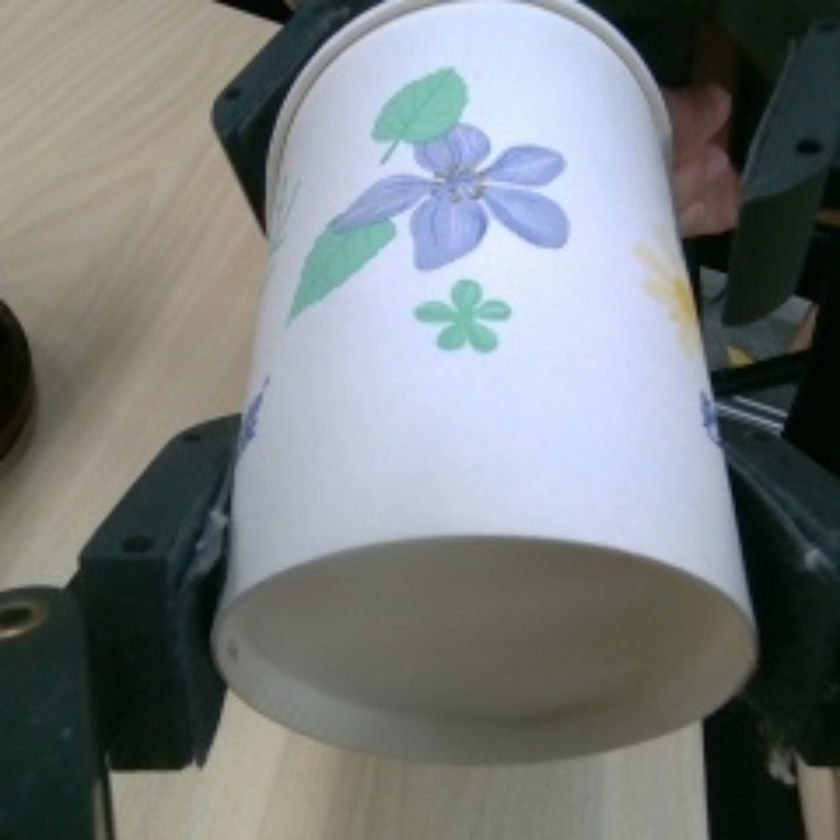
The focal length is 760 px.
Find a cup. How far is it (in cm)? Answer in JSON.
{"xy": [484, 610], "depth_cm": 6.3}
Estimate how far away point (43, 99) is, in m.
0.34
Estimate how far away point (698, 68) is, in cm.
15.6
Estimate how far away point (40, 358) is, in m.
0.24
